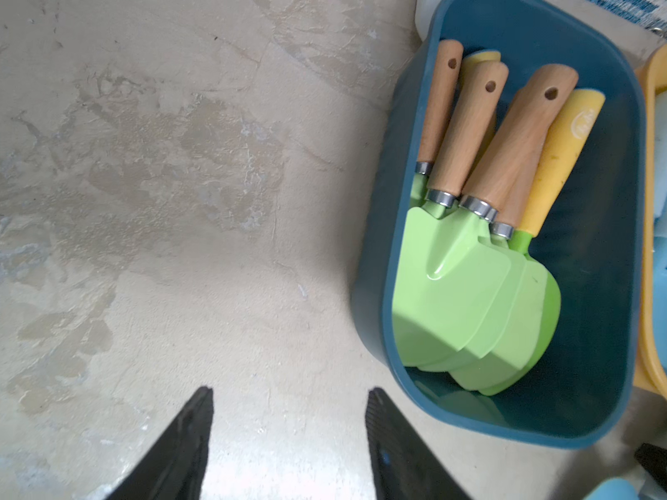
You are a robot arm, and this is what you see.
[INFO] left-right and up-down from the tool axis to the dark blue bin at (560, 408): right 16 centimeters / down 7 centimeters
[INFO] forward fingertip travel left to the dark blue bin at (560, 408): 5 centimeters
